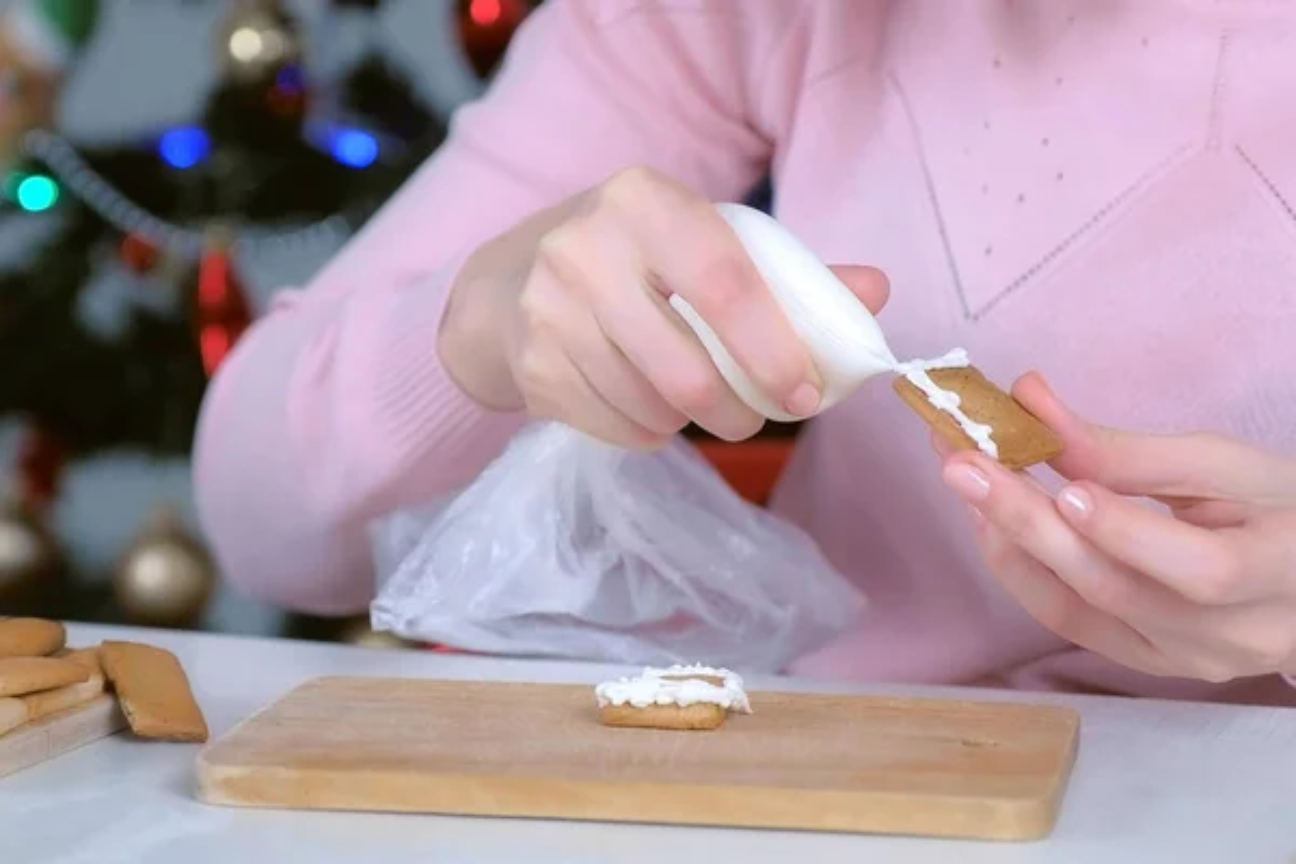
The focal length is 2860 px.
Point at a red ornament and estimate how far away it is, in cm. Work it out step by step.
Location: (219, 307)
Edges: (214, 372), (221, 243)
Size in the image = sqrt((221 - 214)^2 + (372 - 243)^2) = 129 px
Actual size: about 9.0 cm
Distance = focal length * actual size / size in the image = 2860 * 9.0 / 129 = 199.5 cm
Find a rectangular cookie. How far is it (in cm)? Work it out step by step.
Location: (986, 411)
Edges: (899, 376), (1059, 454)
Size in the image = sqrt((1059 - 899)^2 + (454 - 376)^2) = 178 px
Actual size: about 5.5 cm
Distance = focal length * actual size / size in the image = 2860 * 5.5 / 178 = 88.4 cm
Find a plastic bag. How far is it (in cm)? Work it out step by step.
Location: (605, 562)
Edges: (376, 545), (860, 597)
Size in the image = sqrt((860 - 376)^2 + (597 - 545)^2) = 487 px
Actual size: about 18.1 cm
Distance = focal length * actual size / size in the image = 2860 * 18.1 / 487 = 106.3 cm
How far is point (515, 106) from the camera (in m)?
1.202
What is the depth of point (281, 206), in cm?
200.2
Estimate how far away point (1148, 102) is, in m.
1.085
